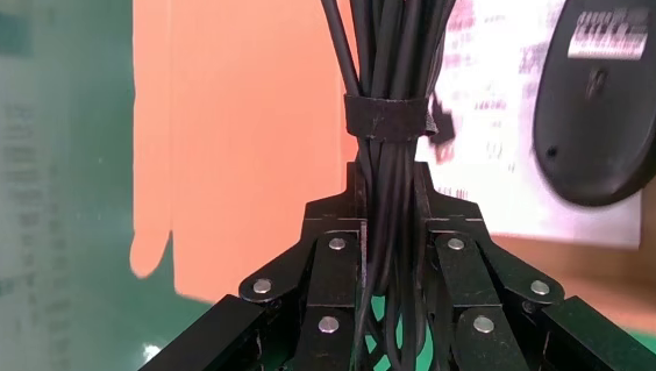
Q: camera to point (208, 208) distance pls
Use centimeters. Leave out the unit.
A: 45.5
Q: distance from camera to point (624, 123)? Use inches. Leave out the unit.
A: 8.5
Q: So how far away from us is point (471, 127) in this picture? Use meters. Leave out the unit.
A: 0.284
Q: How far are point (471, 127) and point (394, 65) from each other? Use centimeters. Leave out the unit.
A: 16.3
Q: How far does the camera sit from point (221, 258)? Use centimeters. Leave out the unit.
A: 45.1
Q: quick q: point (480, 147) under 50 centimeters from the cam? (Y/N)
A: Y
